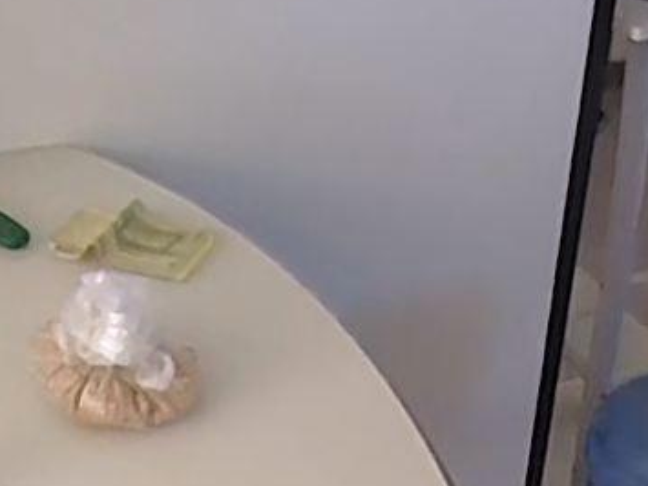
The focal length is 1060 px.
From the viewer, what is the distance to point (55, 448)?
0.60 meters

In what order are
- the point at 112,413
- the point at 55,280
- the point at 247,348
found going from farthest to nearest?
1. the point at 55,280
2. the point at 247,348
3. the point at 112,413

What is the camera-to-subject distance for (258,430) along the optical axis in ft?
1.98

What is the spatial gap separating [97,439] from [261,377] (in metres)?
0.10

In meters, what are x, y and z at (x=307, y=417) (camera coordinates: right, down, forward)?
(-0.009, 0.098, 0.597)

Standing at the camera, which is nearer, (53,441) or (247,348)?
(53,441)

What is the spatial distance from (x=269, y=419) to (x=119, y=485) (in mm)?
90

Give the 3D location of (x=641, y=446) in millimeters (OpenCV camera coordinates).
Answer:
(336, 216, 1114)

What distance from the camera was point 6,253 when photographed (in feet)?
2.48

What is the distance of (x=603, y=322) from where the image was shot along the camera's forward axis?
130.6 cm

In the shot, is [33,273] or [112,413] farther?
[33,273]

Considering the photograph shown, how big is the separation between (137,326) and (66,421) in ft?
0.26

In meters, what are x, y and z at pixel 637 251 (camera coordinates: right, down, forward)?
(0.368, 0.010, 1.236)

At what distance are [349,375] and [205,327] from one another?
0.11 meters

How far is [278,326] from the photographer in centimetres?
67.0

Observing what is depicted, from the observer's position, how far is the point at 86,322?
0.60 meters

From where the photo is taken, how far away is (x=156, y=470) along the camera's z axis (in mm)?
582

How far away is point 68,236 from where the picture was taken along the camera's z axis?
0.76 m

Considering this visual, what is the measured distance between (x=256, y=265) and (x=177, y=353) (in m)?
0.13

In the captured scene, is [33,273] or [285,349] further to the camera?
[33,273]

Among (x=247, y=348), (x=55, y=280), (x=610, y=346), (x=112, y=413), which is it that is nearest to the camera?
(x=112, y=413)

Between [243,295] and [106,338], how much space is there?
5.18 inches

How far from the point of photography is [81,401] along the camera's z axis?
1.959 ft
